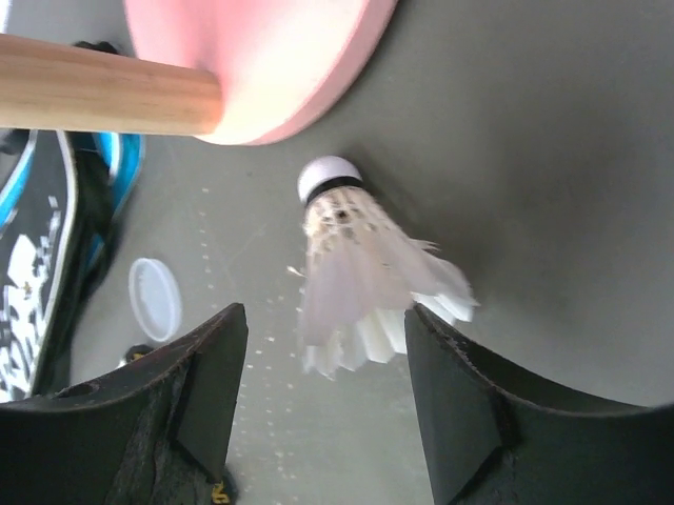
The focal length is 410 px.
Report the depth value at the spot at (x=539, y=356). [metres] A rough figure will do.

0.14 m

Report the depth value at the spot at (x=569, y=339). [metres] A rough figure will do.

0.14 m

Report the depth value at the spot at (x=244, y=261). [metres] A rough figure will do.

0.24 m

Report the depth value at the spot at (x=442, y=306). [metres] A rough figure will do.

0.15 m

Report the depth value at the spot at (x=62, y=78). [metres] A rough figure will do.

0.14 m

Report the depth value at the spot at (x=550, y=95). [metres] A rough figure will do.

0.13 m

